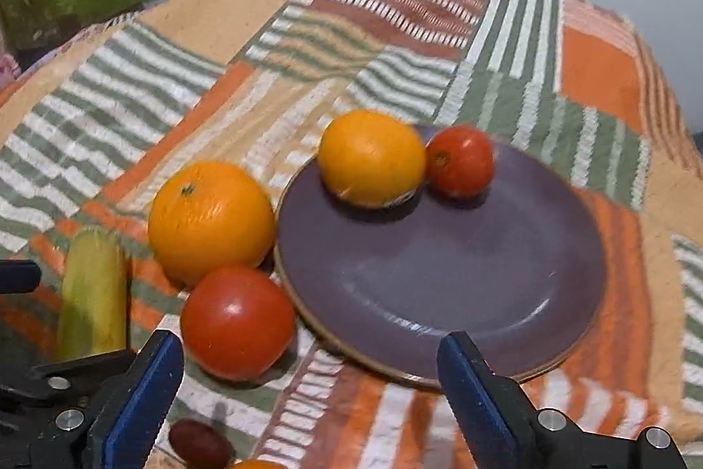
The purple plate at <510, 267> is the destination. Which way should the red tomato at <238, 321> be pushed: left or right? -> right
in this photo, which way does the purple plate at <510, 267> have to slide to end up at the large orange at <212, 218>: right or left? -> left
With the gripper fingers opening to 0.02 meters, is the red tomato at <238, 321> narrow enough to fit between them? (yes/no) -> no
